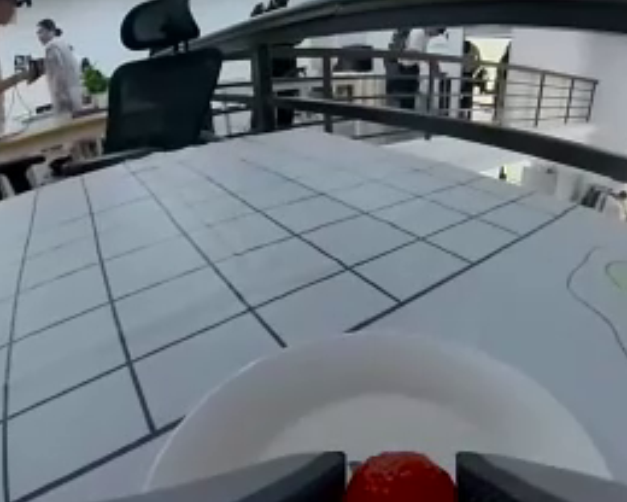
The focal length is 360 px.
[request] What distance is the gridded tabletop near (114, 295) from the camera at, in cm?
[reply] 23 cm
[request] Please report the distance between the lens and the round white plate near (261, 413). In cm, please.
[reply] 13 cm
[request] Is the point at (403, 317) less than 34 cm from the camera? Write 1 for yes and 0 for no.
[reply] 1
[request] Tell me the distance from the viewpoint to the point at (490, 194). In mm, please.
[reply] 342 mm
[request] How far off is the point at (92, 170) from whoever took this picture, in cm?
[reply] 72 cm
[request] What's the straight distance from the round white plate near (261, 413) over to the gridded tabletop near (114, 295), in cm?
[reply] 15 cm
